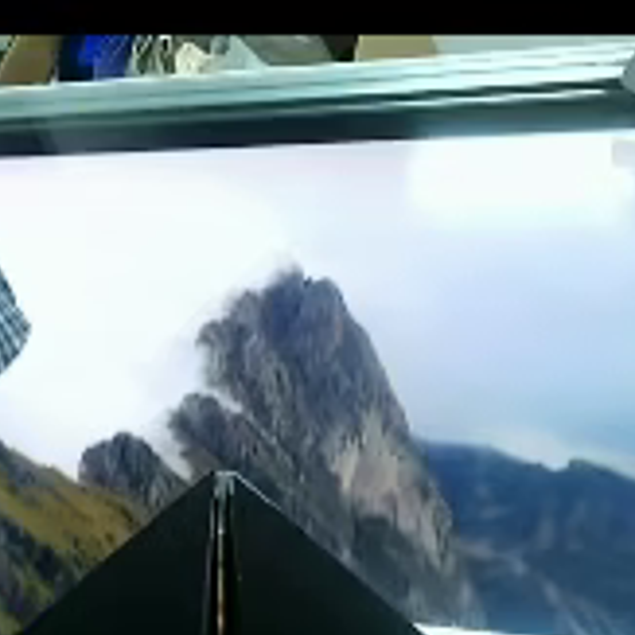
Measured in 3D, the distance from the spot at column 9, row 107 to the spot at column 25, row 247 is 193 mm.
The scene depth at the spot at column 9, row 107 is 992 mm.
From the lens, the spot at column 60, row 286 is about 852 mm away.
The estimated depth of the spot at column 25, row 247 from the camera is 896 mm.
Going straight from the spot at column 111, row 344 to the spot at column 1, row 282 covers 129 mm.
The spot at column 17, row 270 sits 872 mm from the camera.
